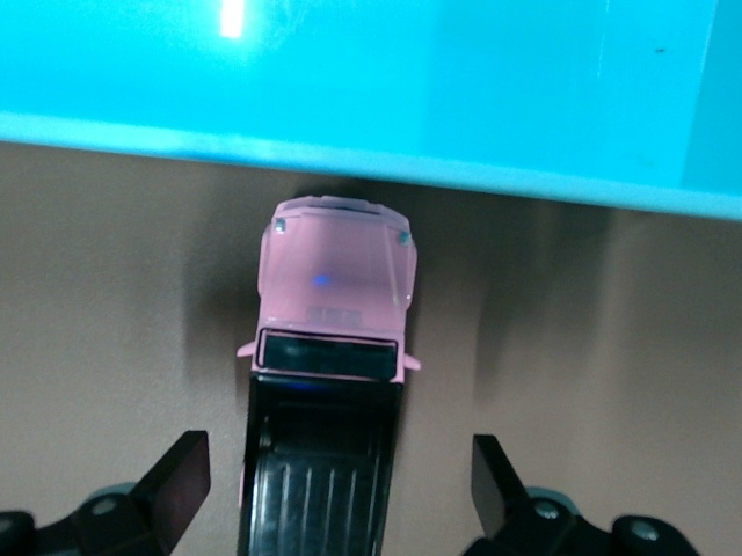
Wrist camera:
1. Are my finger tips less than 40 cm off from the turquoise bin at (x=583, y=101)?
Yes.
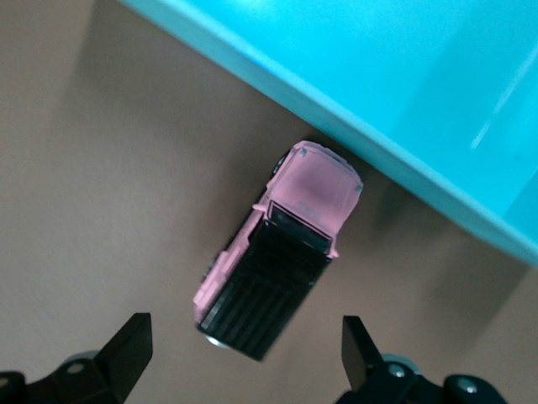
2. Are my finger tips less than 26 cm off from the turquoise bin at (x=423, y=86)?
Yes.
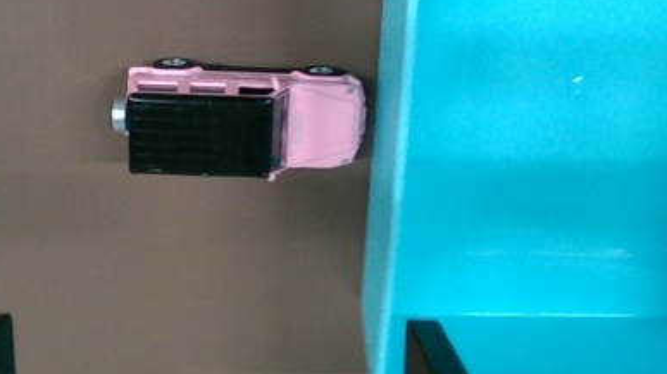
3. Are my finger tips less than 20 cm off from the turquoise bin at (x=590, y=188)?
No.
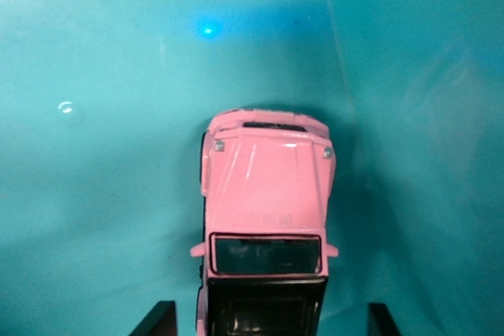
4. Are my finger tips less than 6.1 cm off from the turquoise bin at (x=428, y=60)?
No.
